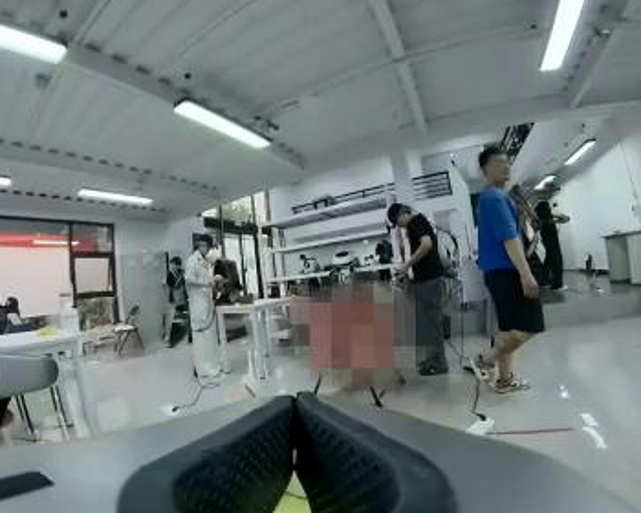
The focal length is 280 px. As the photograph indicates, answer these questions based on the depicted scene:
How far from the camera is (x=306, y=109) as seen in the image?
3.261m

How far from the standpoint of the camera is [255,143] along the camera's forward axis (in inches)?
124.41

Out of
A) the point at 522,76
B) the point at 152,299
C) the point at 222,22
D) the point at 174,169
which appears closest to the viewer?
the point at 222,22

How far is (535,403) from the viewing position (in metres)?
1.585

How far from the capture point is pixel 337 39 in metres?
2.173

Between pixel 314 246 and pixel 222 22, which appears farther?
pixel 314 246

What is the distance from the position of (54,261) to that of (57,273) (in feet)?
0.893

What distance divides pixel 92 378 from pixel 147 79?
379.8 cm

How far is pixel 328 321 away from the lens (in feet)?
6.529

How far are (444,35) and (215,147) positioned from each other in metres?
3.252

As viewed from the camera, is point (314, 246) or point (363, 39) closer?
point (363, 39)

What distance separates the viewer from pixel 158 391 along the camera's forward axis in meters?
2.575

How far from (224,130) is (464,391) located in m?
3.369

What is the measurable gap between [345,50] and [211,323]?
3.234 meters

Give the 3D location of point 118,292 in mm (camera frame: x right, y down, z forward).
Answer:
(-4343, 773, 5088)

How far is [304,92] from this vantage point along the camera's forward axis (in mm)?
2920

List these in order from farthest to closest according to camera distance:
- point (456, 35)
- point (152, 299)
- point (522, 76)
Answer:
1. point (152, 299)
2. point (522, 76)
3. point (456, 35)

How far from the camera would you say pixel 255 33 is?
77.72 inches

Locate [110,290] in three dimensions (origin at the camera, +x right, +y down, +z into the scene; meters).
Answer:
(-4.449, 0.724, 4.972)

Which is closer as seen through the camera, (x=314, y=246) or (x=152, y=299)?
(x=314, y=246)

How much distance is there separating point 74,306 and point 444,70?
723.2 centimetres

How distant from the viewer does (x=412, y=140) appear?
396.4 centimetres

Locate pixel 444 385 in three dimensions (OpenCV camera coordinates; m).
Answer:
(1.064, 1.089, 2.169)
